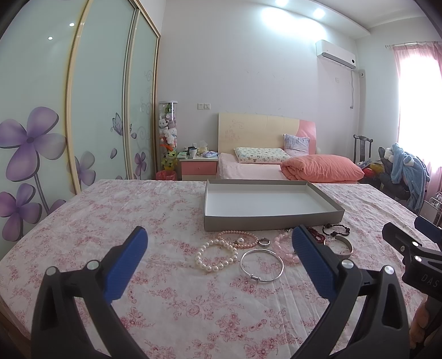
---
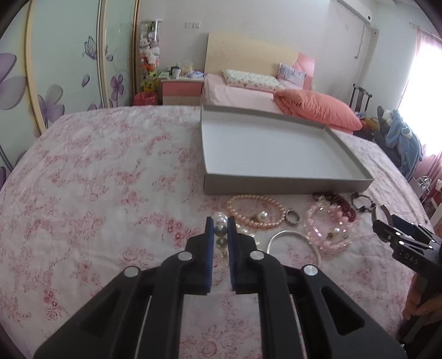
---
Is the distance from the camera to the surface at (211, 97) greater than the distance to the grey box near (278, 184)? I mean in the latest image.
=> yes
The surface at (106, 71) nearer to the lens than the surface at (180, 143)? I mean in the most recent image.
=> no
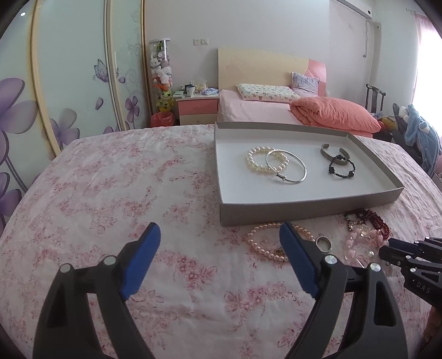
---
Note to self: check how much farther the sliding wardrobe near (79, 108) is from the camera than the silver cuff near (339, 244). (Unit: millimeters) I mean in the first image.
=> 466
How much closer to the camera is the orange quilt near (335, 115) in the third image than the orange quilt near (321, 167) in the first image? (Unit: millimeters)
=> 277
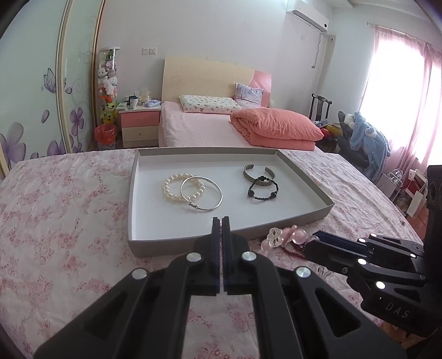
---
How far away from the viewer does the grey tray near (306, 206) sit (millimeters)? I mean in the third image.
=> 167
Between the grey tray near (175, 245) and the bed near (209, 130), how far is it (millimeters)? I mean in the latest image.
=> 1283
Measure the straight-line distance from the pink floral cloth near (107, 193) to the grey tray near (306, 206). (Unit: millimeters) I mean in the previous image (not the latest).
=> 259
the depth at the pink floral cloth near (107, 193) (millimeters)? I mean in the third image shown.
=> 214
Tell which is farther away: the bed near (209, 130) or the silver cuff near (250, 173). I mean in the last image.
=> bed
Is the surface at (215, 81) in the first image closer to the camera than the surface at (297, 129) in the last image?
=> no
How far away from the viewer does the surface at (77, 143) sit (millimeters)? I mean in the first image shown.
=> 785
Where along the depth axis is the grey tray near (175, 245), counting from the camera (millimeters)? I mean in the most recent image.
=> 177
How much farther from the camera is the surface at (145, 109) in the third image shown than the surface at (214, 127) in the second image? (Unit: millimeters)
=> 1537
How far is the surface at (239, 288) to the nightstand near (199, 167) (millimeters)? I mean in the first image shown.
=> 1962
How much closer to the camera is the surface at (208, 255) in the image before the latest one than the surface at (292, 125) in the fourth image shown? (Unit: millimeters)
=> 1089
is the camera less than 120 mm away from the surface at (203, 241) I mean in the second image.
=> yes
